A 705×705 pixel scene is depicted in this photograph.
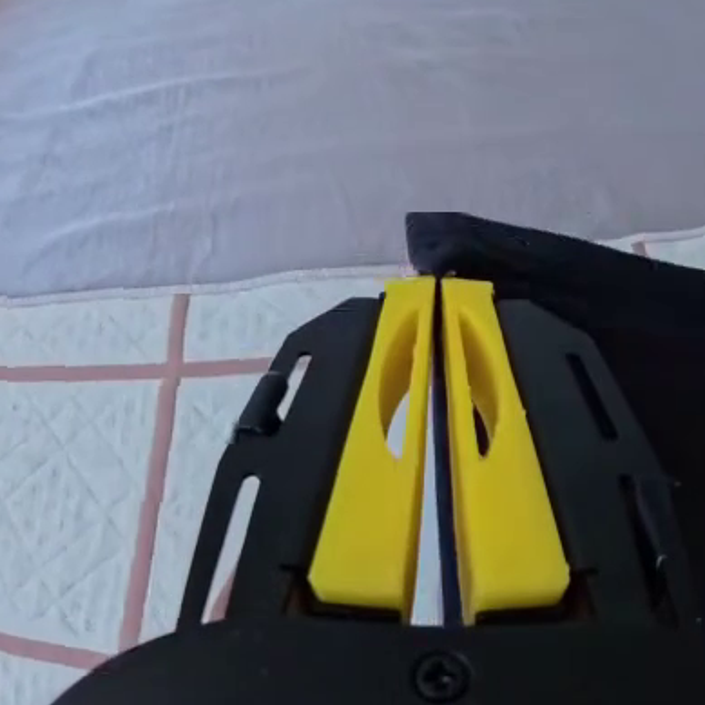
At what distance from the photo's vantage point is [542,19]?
58.7cm

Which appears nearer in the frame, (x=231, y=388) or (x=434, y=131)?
(x=231, y=388)

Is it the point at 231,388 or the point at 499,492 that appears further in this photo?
the point at 231,388

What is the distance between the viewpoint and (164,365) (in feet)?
1.185

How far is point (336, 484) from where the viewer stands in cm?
7.8

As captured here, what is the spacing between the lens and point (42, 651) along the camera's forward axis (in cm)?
26.9

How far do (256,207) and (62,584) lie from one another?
0.327m

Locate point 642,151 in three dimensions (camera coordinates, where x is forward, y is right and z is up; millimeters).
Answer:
(441, 297, 204)

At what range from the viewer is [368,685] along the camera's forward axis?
51 millimetres

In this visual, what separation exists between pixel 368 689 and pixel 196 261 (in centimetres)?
39.2

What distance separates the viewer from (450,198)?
42.1 centimetres

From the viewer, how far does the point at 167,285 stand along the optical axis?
0.395m

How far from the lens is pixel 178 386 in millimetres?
352

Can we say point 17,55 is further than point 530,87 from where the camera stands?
Yes

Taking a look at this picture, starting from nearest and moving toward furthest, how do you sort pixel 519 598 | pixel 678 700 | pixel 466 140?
1. pixel 678 700
2. pixel 519 598
3. pixel 466 140

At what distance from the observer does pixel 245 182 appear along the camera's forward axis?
44.6 centimetres

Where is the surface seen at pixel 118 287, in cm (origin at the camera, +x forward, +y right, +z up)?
(39.7, -19.3, 4.9)

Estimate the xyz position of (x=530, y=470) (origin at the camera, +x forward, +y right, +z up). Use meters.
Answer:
(0.077, 0.027, -0.019)

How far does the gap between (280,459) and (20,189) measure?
552 millimetres

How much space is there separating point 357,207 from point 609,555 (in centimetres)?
39.1

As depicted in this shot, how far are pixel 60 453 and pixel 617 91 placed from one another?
66.1 cm

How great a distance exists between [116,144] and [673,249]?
22.13 inches

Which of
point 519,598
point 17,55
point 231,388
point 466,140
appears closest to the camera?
point 519,598
